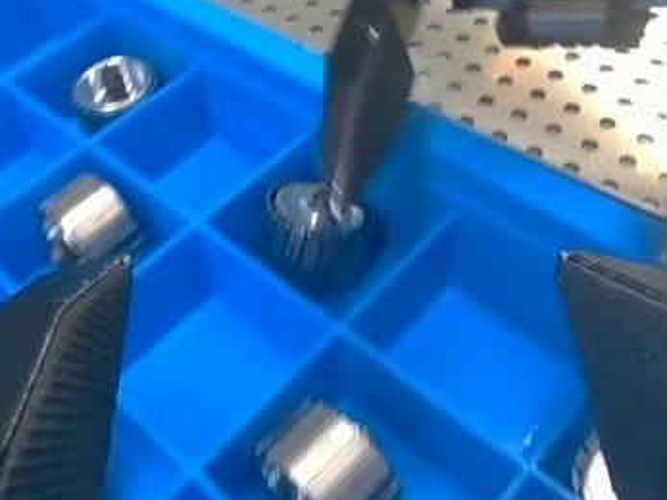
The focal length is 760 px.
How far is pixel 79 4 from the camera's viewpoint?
0.985 ft

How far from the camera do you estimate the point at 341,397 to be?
0.21 meters

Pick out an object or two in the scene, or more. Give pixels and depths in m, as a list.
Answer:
- roller (314, 224): 0.226 m

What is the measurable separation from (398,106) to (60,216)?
4.42 inches

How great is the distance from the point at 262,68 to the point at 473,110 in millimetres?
101

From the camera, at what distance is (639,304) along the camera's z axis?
8.8 cm

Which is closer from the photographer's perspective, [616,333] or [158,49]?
[616,333]

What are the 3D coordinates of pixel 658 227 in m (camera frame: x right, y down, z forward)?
(0.078, -0.005, 0.190)

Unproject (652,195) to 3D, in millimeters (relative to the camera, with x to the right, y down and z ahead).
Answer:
(110, -19, 270)

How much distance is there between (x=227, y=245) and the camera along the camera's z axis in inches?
8.58

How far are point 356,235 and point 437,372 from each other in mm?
46

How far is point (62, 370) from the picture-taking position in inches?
2.91

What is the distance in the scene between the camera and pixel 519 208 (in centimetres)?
20.2

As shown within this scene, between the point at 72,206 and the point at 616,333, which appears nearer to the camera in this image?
the point at 616,333

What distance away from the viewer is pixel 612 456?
95mm

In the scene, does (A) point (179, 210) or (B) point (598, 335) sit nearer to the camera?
(B) point (598, 335)

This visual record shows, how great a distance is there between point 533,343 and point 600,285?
0.13 metres

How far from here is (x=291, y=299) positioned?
0.678 ft
